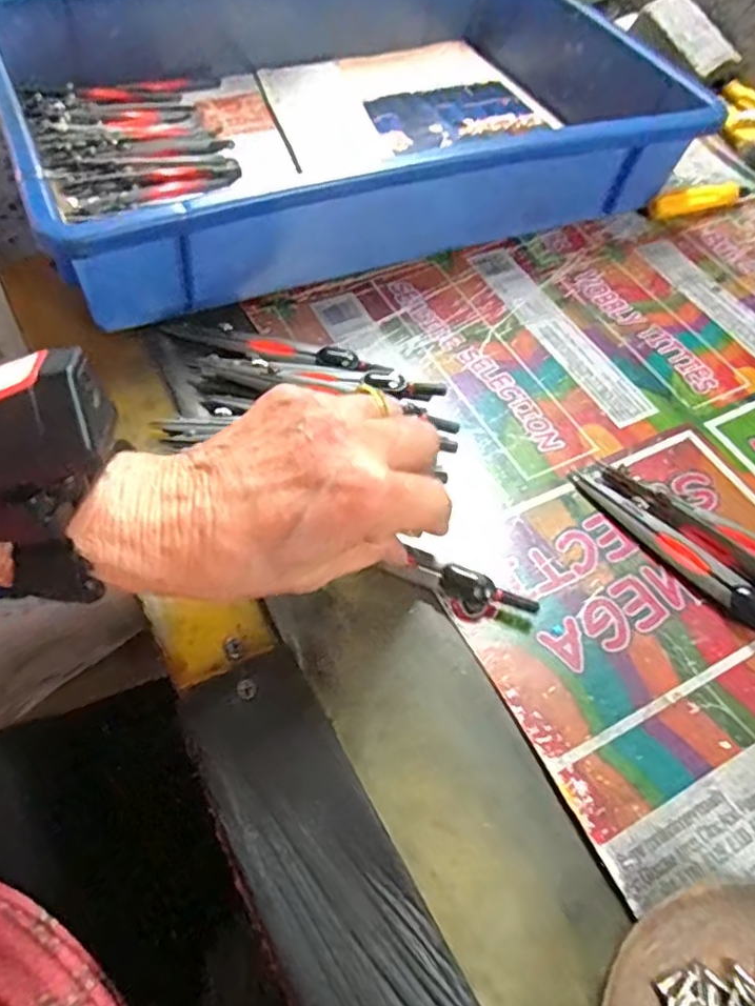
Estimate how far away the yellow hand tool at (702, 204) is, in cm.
48.3
